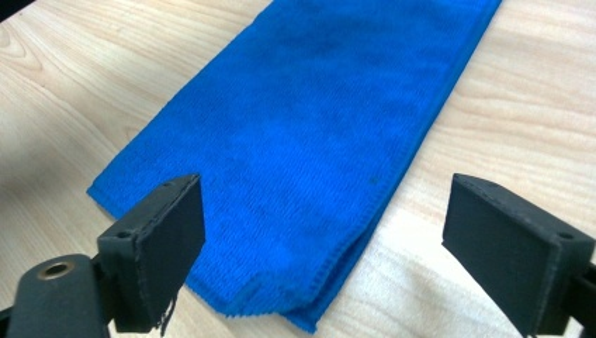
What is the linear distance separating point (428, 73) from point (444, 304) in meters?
0.125

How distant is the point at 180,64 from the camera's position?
23.6cm

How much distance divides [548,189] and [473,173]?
31 millimetres

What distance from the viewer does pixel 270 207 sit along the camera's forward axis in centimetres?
15.0

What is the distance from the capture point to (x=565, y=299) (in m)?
0.063

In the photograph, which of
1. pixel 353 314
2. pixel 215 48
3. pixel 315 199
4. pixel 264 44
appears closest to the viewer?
pixel 353 314

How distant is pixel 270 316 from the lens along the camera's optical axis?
5.13 inches

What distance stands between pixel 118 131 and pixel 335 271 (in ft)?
0.571

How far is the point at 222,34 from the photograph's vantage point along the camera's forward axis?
0.246m

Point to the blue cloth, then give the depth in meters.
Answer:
(316,141), 0.165 meters

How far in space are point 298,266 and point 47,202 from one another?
16.7 cm

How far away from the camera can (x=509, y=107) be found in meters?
0.162

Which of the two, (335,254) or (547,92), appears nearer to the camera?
(335,254)

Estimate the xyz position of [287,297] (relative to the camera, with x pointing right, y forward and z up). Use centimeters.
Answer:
(-0.4, 12.6, -5.3)

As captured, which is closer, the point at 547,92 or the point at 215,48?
the point at 547,92

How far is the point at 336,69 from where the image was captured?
0.629ft

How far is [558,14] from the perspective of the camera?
0.621 feet

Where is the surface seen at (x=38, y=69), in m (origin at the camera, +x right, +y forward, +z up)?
(-0.232, 0.272, 0.089)
